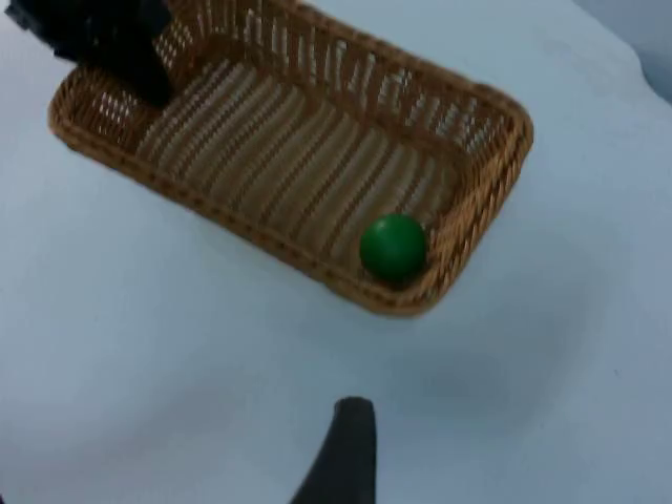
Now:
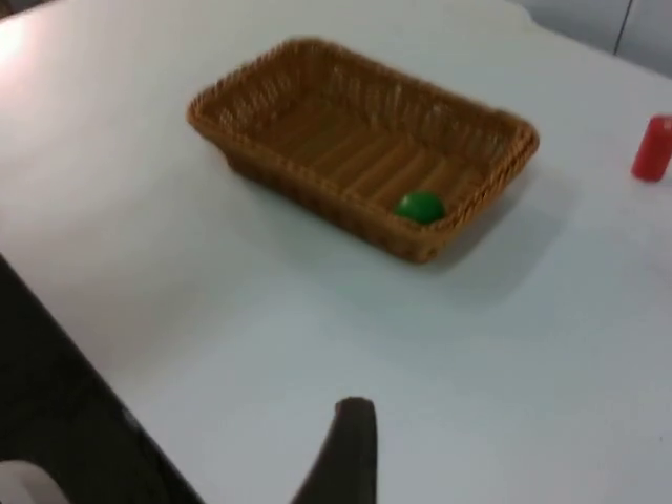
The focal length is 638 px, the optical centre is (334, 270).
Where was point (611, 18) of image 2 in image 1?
out of view
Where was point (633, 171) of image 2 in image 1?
out of view
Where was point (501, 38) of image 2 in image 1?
[595, 109]
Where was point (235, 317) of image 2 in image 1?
out of view
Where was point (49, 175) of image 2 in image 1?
[16, 280]
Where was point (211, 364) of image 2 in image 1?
out of view
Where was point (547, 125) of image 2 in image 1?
[633, 277]
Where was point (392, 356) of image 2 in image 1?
out of view
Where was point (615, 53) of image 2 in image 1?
out of view
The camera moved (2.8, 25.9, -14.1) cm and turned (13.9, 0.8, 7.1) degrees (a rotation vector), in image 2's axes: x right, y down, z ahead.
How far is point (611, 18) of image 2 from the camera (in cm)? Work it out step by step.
Match in image 1: out of view, so can't triangulate
Estimated depth: about 78.4 cm
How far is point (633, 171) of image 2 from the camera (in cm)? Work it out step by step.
Match in image 1: out of view, so can't triangulate
Estimated depth: about 61.6 cm
